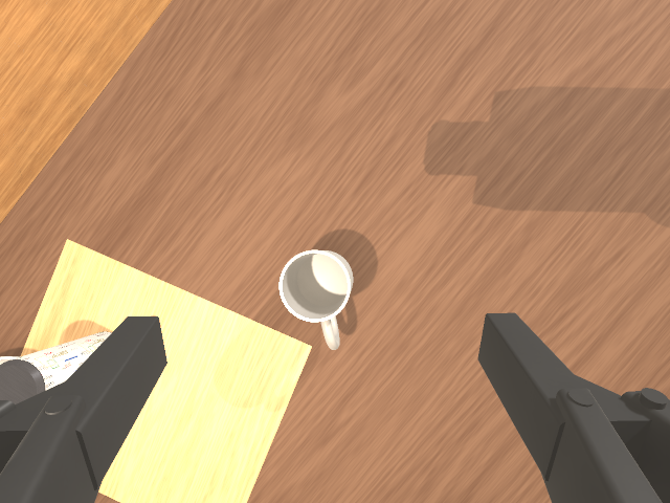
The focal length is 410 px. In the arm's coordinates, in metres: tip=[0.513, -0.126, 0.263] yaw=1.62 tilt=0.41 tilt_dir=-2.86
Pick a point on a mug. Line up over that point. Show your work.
Mug: pixel (317, 289)
Going straight down, the gripper lands at: (353, 273)
Error right in the picture ≈ -0.041 m
Error up in the picture ≈ -0.018 m
Picture right, in the arm's axes = (cos(yaw), sin(yaw)) = (cos(1.62), sin(1.62)) = (-0.049, 0.999)
Picture up, in the arm's axes = (-sin(yaw), cos(yaw)) = (-0.999, -0.049)
Move = error right × picture right + error up × picture up = -0.041 × (-0.049, 0.999) + (-0.018) × (-0.999, -0.049) = (0.020, -0.040) m
Goal = tip + move = (0.513, -0.126) + (0.020, -0.040) = (0.533, -0.166) m
Length of the move = √(0.020² + (-0.040)²) = 0.045 m
Already lined up (within 0.02 m)? 0.045 ≥ 0.02, so no
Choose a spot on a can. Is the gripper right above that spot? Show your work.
Can: pixel (45, 368)
Going straight down, the gripper lands at: (353, 273)
Error right in the picture ≈ -0.274 m
Error up in the picture ≈ -0.080 m
Picture right, in the arm's axes = (cos(yaw), sin(yaw)) = (cos(1.62), sin(1.62)) = (-0.049, 0.999)
Picture up, in the arm's axes = (-sin(yaw), cos(yaw)) = (-0.999, -0.049)
Move = error right × picture right + error up × picture up = -0.274 × (-0.049, 0.999) + (-0.080) × (-0.999, -0.049) = (0.093, -0.270) m
Goal = tip + move = (0.513, -0.126) + (0.093, -0.270) = (0.606, -0.396) m
Length of the move = √(0.093² + (-0.270)²) = 0.286 m
Lined up (within 0.02 m)? 0.286 ≥ 0.02, so no
